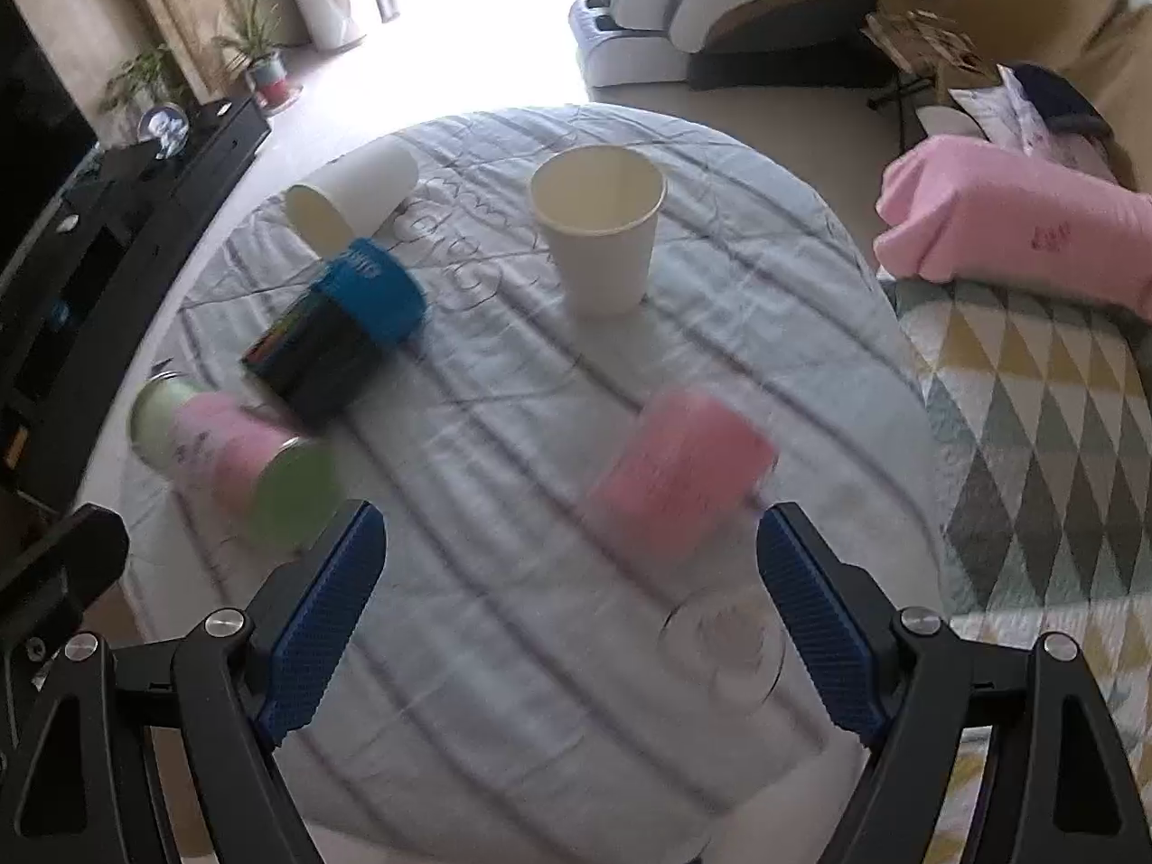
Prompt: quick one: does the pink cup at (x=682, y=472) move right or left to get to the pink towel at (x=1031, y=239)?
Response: right

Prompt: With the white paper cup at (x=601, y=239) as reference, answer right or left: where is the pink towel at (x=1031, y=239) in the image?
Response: right

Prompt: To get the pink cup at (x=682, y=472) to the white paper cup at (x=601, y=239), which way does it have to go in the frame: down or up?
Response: up

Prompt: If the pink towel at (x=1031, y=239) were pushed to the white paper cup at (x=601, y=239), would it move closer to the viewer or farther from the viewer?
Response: closer

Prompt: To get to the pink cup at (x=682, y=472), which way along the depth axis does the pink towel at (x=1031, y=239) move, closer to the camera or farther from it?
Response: closer

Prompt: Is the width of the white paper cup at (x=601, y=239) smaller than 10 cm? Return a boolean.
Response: true

